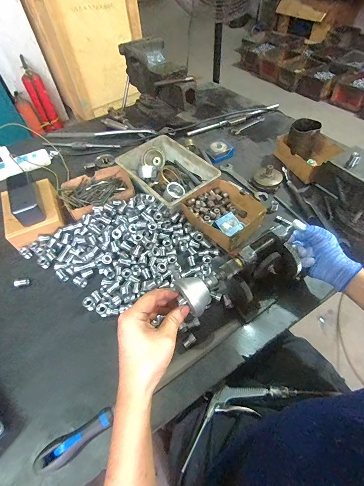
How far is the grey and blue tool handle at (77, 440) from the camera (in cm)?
36.0
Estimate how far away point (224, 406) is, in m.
0.481
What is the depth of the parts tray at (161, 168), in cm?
67.4
